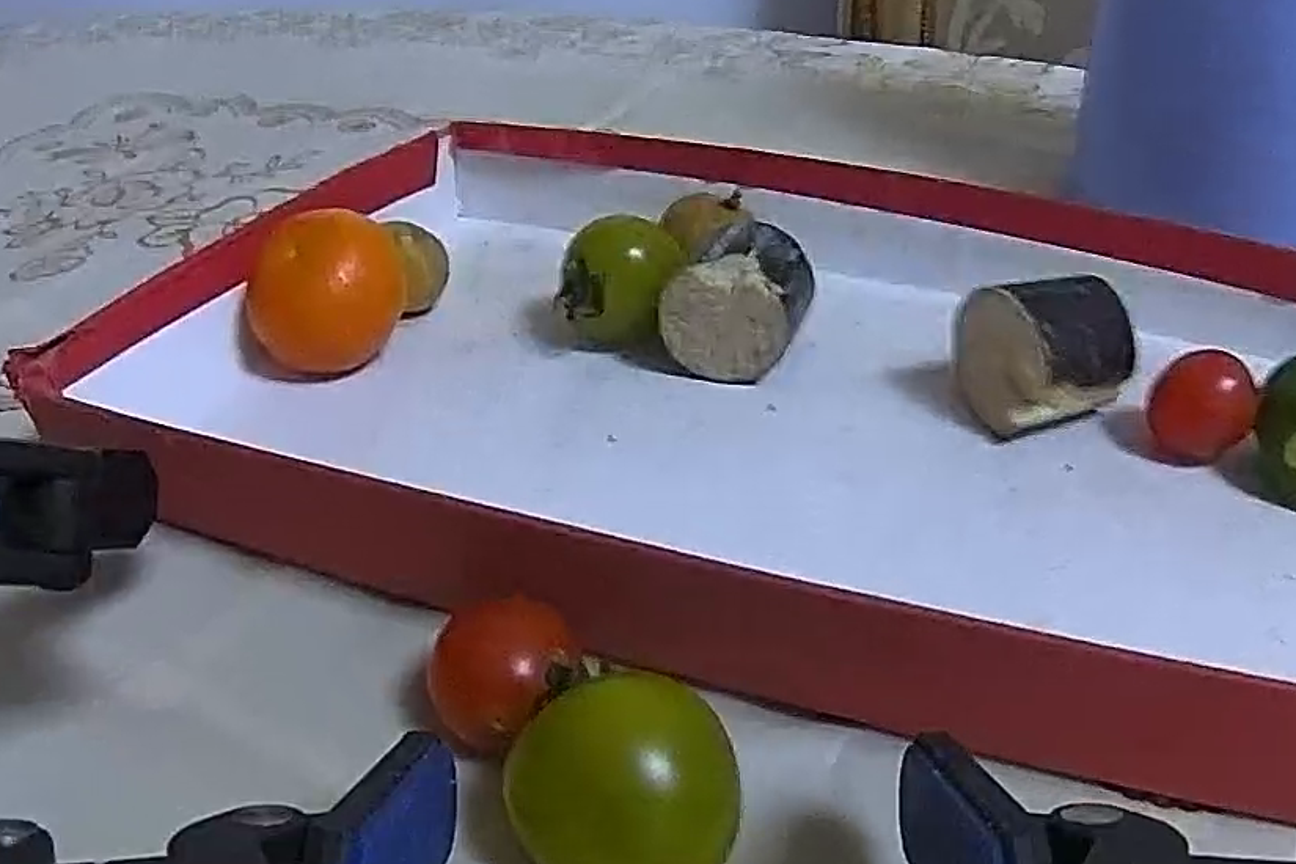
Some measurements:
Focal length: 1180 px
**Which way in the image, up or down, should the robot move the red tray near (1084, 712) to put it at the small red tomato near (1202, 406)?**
Up.

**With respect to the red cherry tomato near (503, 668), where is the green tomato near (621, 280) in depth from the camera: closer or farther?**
Farther.

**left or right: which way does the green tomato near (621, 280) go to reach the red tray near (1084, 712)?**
Right.

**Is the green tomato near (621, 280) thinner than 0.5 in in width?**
No.

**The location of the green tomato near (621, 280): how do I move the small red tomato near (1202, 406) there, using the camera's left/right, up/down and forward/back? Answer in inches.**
5.4 in left; 1.3 in up; 1.6 in forward.

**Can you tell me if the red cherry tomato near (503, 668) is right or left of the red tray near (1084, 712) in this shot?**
Left.

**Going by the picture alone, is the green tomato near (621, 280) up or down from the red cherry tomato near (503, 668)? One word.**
Up.

